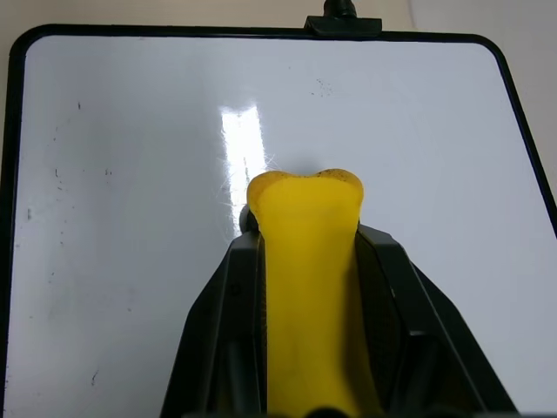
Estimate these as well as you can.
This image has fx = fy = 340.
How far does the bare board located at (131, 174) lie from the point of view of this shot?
10 centimetres.
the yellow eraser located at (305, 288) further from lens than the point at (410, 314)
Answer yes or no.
Yes.
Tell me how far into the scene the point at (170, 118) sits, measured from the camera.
Looks like 11 centimetres.
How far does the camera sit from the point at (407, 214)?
About 11 centimetres.
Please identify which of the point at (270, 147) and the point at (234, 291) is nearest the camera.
Closer: the point at (234, 291)
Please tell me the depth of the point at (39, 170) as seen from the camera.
It's roughly 10 centimetres from the lens.
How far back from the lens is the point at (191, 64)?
I'd estimate 11 centimetres.
